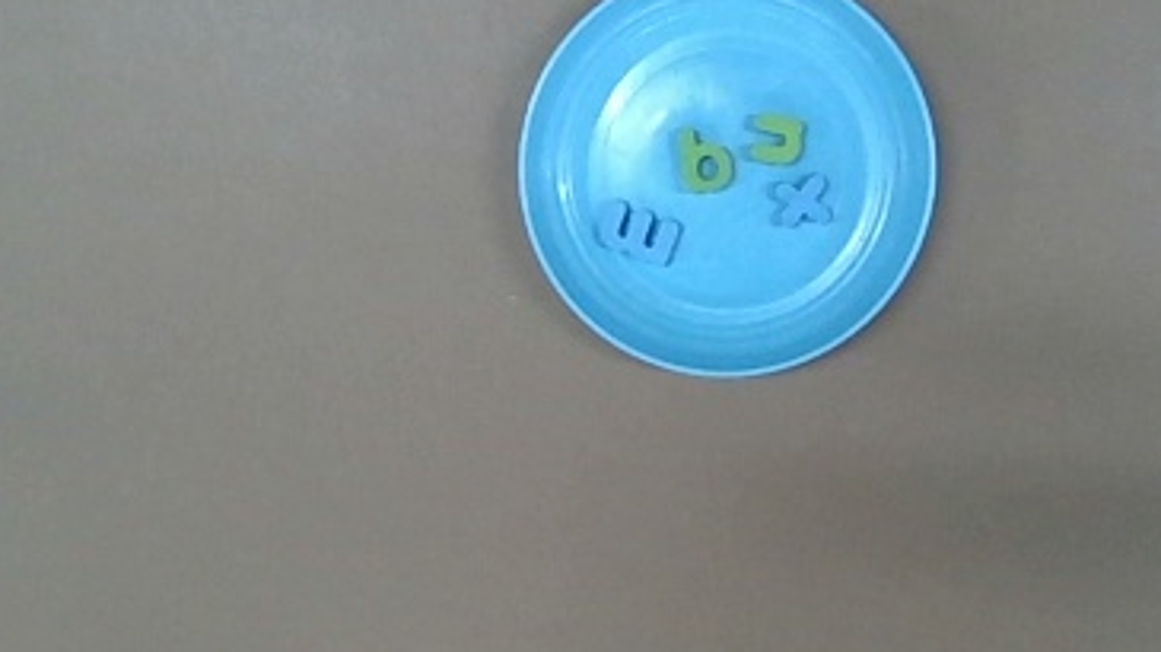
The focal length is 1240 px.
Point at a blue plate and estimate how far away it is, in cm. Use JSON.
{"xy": [726, 154], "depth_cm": 60.8}
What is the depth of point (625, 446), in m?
0.632
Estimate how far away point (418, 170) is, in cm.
62.4
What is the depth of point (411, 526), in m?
0.644
